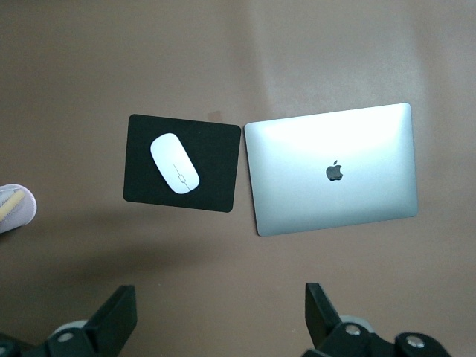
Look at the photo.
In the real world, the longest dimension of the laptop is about 0.30 m.
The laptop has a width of 0.21 m.
